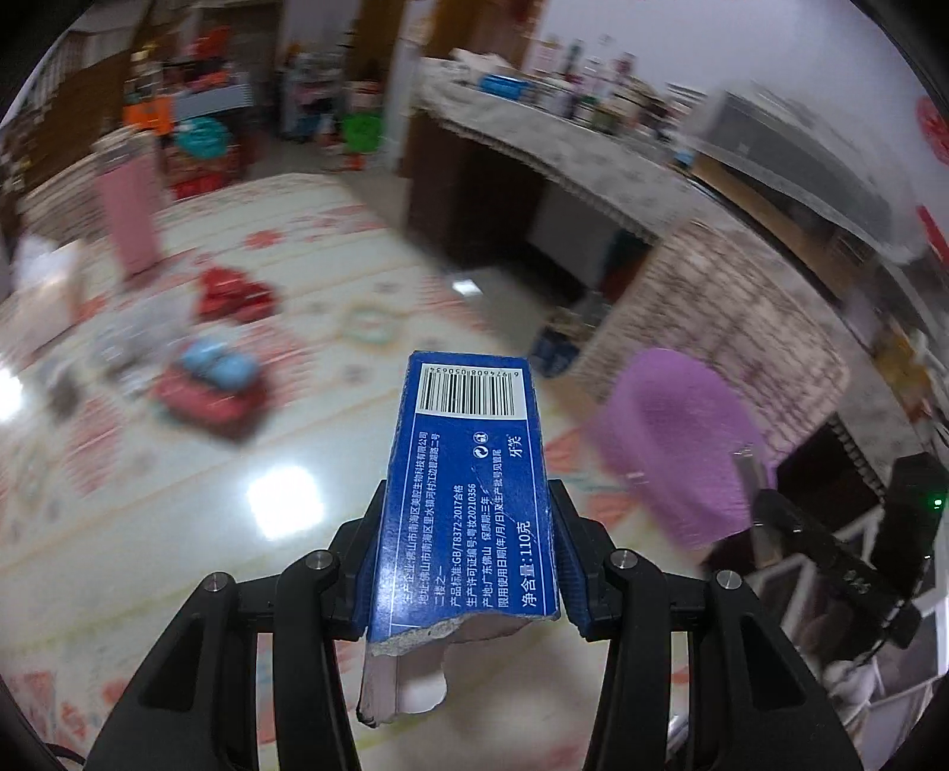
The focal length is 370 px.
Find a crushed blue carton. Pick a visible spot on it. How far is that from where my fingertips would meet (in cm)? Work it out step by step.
Where the fingertips would meet: at (472, 490), depth ≈ 13.1 cm
Crushed blue carton: at (466, 531), depth ≈ 8.7 cm
Ahead = object depth − fingertip depth = 8.7 − 13.1 = -4.4 cm
Right of the fingertips ≈ -0.1 cm
Down from the fingertips ≈ 0.0 cm
Total distance = √(ahead² + right² + down²) = √((-4.4)² + (-0.1)² + 0.0²) = 4.4 cm
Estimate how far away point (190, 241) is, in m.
0.336
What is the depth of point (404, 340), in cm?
30.5
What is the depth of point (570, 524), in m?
0.089
